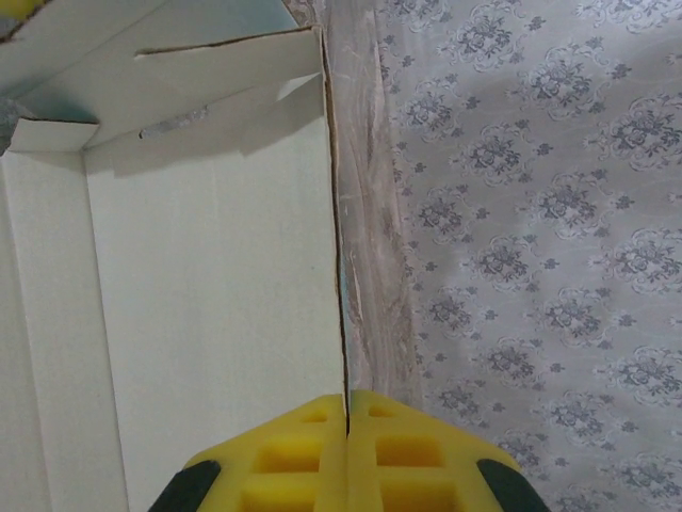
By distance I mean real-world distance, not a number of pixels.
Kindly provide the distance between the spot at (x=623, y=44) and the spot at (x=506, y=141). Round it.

roughly 12 cm

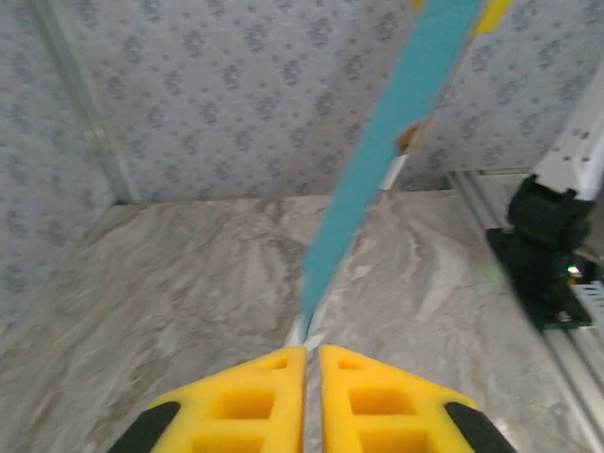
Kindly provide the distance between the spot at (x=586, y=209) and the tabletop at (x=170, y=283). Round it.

roughly 58 cm

